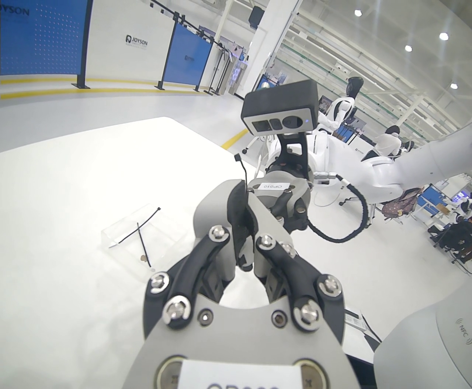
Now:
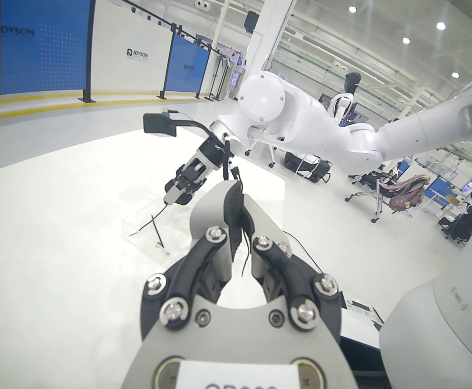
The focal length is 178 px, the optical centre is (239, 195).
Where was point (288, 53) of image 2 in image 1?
[291, 52]
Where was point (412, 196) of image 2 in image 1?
[405, 204]
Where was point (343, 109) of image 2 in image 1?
[343, 113]
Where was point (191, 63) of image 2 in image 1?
[192, 54]
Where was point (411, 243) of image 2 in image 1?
[401, 250]
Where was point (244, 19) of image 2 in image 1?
[249, 14]
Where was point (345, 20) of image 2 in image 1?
[350, 23]
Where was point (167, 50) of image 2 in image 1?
[168, 39]
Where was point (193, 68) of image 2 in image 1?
[194, 60]
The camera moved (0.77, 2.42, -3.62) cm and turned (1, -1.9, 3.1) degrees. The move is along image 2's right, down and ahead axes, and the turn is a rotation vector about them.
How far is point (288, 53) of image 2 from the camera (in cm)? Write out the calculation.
In image 1: (291, 52)
Lens distortion: too large to triangulate
Depth: about 469.2 cm
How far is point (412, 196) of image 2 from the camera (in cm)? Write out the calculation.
In image 1: (405, 204)
Lens distortion: too large to triangulate
Depth: about 221.9 cm
